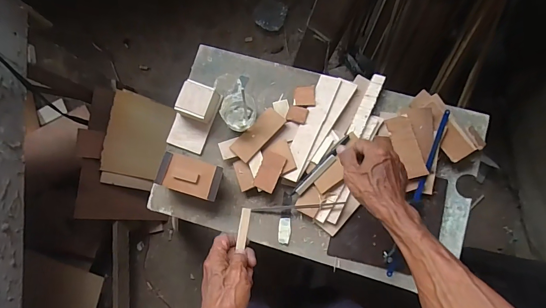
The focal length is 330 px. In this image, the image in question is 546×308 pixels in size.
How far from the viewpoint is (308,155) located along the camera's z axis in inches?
24.04

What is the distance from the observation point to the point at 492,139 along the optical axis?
1144 mm

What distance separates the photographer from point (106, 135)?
97.9 centimetres

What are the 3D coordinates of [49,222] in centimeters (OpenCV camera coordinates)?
(-83.0, 25.2, 118.5)

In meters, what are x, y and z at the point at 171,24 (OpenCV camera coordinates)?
(-0.395, -0.501, 1.276)

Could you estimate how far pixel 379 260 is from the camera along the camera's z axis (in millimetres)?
592

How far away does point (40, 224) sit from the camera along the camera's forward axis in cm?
115.6

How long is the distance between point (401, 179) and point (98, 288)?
98.9 cm

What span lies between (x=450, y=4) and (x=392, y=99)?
1.365 feet

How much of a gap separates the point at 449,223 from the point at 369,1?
732mm

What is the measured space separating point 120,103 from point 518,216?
1.306 metres

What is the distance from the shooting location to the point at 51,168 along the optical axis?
1.203 meters

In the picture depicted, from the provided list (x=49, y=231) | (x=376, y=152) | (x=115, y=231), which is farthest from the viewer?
(x=49, y=231)

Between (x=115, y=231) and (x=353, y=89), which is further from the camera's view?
(x=115, y=231)

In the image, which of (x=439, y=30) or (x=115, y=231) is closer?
(x=439, y=30)

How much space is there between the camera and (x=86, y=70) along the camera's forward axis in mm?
958

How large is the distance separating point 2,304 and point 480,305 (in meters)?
0.751

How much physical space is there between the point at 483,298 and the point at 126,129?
96.8 centimetres

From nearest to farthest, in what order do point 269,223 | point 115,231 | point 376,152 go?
point 376,152
point 269,223
point 115,231

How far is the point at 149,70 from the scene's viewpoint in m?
1.255

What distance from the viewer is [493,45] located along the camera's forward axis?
1077 millimetres

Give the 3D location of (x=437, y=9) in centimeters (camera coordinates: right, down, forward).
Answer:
(41.4, -36.3, 86.2)

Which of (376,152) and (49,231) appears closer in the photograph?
(376,152)
